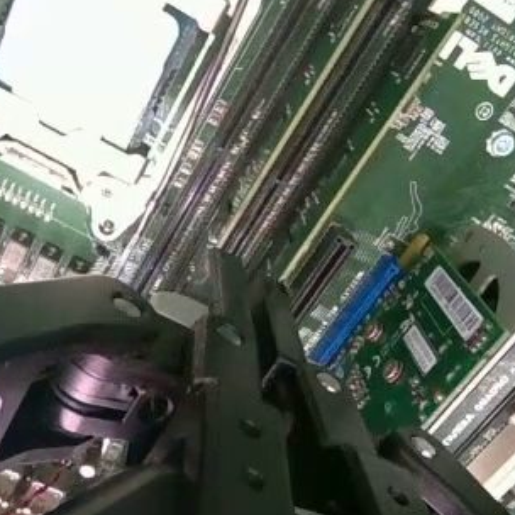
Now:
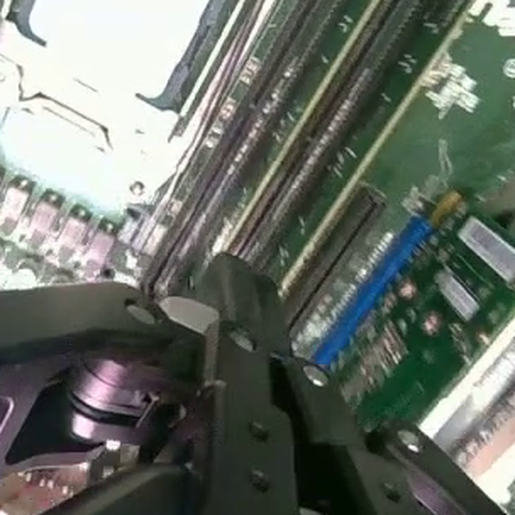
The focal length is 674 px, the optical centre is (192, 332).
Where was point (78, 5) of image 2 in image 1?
[42, 51]
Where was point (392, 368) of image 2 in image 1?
hidden
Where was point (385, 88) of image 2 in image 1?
[350, 135]
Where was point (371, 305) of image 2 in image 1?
[341, 345]
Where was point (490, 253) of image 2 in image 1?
[451, 306]
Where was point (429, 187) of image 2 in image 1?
[400, 227]
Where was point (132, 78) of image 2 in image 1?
[98, 122]
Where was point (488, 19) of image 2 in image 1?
[458, 63]
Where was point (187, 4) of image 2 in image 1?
[149, 51]
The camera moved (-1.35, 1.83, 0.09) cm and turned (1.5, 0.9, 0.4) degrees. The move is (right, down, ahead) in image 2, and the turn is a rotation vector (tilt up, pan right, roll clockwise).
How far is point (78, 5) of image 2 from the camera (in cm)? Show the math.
Same point in image 1: (42, 51)
Lens distortion: small
Corrected for the turn = (42, 51) rotated by (-1.5, -0.9, -0.4) degrees = (31, 72)
Disparity in y = 72 − 5 = 67 px
Pixels from centre = 72 − 332 = -260 px
Depth = (focal length × move down − pixels from centre × move ahead) ÷ disparity = (674 × 1.83 − (-260) × 0.09) ÷ 67 = (1233.42 − (-23.4)) ÷ 67 = 1256.82 ÷ 67 = 18.8 cm
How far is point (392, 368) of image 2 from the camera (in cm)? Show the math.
Same point in image 1: hidden, so can't triangulate
Depth ≈ 19.8 cm
